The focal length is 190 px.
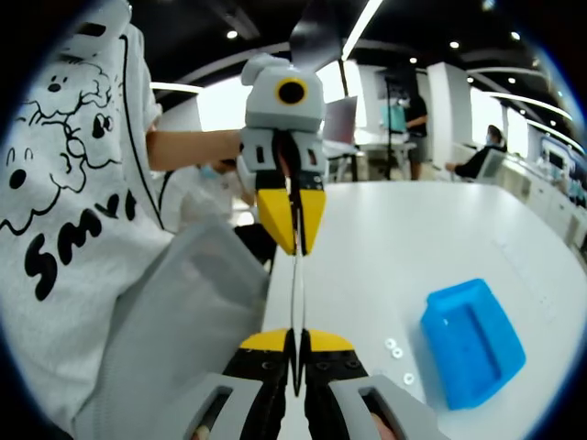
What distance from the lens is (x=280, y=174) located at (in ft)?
0.474

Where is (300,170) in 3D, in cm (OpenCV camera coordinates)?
(0.4, -5.1, 15.0)

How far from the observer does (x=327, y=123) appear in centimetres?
85.1

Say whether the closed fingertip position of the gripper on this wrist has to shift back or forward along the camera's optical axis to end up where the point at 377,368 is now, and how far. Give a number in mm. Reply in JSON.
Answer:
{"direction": "forward", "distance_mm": 60}

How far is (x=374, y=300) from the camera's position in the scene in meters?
0.279

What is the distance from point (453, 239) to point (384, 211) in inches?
8.45

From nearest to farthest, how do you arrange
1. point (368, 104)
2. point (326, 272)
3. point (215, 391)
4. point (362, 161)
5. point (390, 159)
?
point (215, 391), point (326, 272), point (390, 159), point (362, 161), point (368, 104)

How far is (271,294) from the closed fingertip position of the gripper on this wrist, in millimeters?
206

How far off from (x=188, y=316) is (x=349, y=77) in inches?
158.69

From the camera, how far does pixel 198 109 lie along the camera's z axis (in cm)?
324.9

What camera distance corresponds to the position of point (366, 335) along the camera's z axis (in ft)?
0.758

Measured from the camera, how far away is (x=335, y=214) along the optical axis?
1.731 ft

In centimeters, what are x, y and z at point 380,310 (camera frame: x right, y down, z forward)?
(12.8, 11.6, 26.0)

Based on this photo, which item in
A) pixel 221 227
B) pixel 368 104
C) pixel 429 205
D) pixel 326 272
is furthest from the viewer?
pixel 368 104

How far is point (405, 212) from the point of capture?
1.606 feet

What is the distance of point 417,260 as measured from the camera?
1.080ft

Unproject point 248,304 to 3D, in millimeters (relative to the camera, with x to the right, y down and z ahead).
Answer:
(-91, 134, 343)

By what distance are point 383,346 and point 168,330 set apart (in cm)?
28.6

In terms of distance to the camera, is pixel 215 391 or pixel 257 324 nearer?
pixel 215 391

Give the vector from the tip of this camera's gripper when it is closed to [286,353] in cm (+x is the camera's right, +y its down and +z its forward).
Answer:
(-0.8, -0.5, -4.6)

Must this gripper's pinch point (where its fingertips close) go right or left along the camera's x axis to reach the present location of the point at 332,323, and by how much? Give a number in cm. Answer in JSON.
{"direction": "right", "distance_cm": 4.9}

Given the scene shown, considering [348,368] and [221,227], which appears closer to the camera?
[348,368]

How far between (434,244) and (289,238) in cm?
39.3

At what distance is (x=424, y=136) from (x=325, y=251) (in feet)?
7.277

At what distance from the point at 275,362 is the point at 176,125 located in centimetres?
512.0

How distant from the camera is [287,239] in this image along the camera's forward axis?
125 mm

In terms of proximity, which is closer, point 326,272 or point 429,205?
point 326,272
